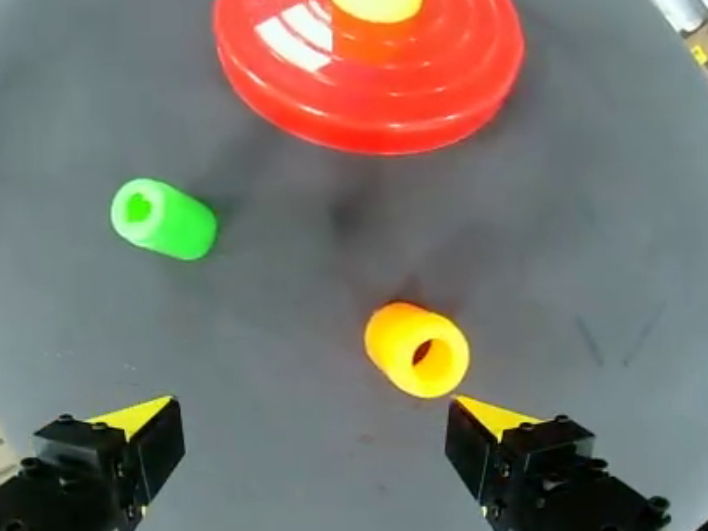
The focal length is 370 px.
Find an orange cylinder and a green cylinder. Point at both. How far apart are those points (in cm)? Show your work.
Orange cylinder: at (412, 342), depth ≈ 11.2 cm
Green cylinder: at (156, 216), depth ≈ 11.5 cm
Difference across the image ≈ 9.4 cm
Depth difference = 11.5 - 11.2 = 0.3 cm
Straight-line distance = √(difference across the image² + depth difference²) = √(9.4² + 0.3²) = 9.4 cm
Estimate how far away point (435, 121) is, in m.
0.147
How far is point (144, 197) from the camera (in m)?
0.116
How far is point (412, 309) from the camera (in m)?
0.147
